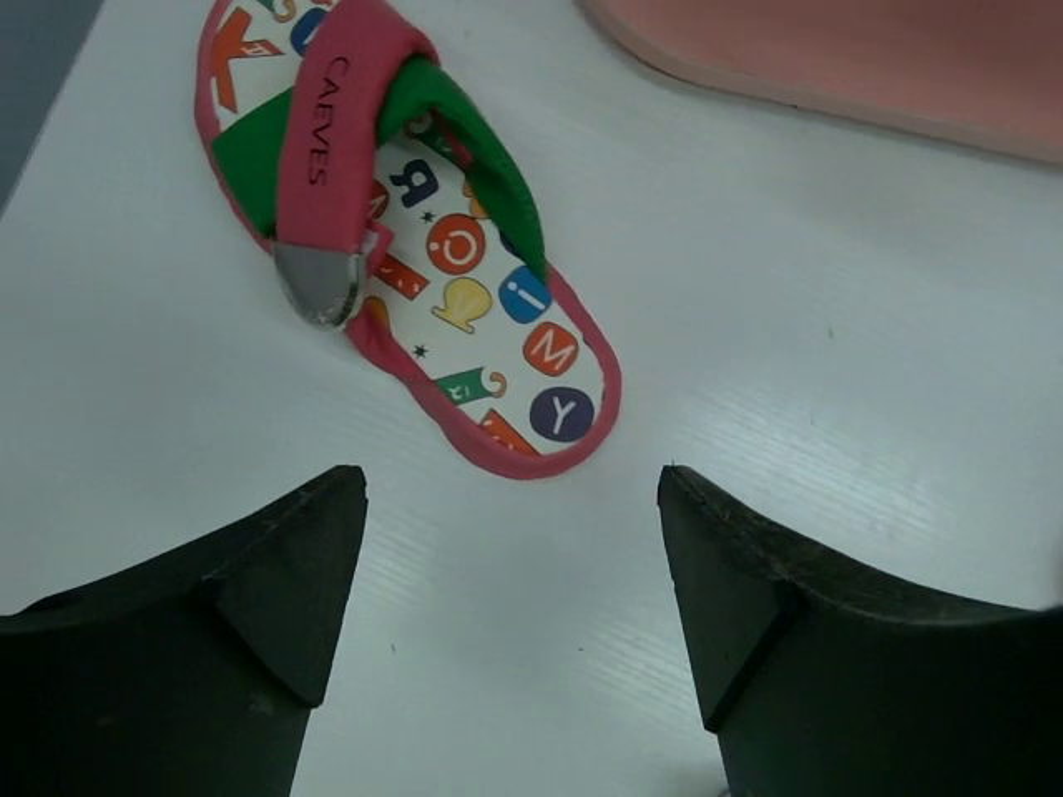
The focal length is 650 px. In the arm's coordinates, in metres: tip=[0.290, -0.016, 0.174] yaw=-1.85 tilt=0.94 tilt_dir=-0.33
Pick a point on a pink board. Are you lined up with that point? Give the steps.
Pink board: at (957, 70)
Where the gripper would land if it went straight down: (503, 459)
Gap right in the picture ≈ 0.206 m
Gap up in the picture ≈ 0.174 m
Picture right, in the arm's axes = (cos(yaw), sin(yaw)) = (cos(-1.85), sin(-1.85)) = (-0.276, -0.961)
Picture up, in the arm's axes = (-sin(yaw), cos(yaw)) = (0.961, -0.276)
Move = gap right · picture right + gap up · picture up = 0.206 · (-0.276, -0.961) + 0.174 · (0.961, -0.276) = (0.110, -0.246) m
Goal = tip + move = (0.290, -0.016) + (0.110, -0.246) = (0.400, -0.262) m
Distance to move = √(0.110² + (-0.246)²) = 0.269 m
Lined up (within 0.02 m)? 0.269 ≥ 0.02, so no
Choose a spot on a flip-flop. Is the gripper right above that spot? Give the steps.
Flip-flop: at (401, 258)
Where the gripper would land if it went straight down: (503, 459)
Gap right in the picture ≈ -0.044 m
Gap up in the picture ≈ 0.087 m
Picture right, in the arm's axes = (cos(yaw), sin(yaw)) = (cos(-1.85), sin(-1.85)) = (-0.276, -0.961)
Picture up, in the arm's axes = (-sin(yaw), cos(yaw)) = (0.961, -0.276)
Move = gap right · picture right + gap up · picture up = -0.044 · (-0.276, -0.961) + 0.087 · (0.961, -0.276) = (0.096, 0.018) m
Goal = tip + move = (0.290, -0.016) + (0.096, 0.018) = (0.386, 0.002) m
Distance to move = √(0.096² + 0.018²) = 0.098 m
Lined up (within 0.02 m)? 0.098 ≥ 0.02, so no
